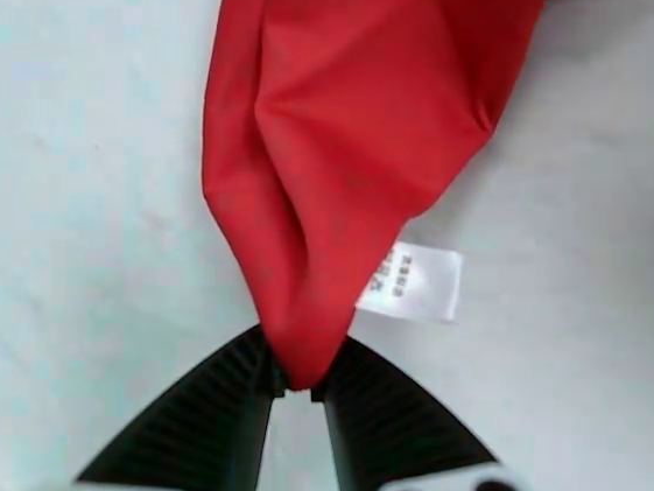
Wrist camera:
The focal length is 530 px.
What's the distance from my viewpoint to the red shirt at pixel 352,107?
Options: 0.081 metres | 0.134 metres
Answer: 0.134 metres
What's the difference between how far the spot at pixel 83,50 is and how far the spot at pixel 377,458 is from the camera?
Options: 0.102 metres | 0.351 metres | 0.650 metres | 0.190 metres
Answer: 0.102 metres
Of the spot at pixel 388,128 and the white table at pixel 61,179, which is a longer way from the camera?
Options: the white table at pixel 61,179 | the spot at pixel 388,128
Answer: the white table at pixel 61,179
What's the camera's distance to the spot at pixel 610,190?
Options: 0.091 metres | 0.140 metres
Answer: 0.140 metres
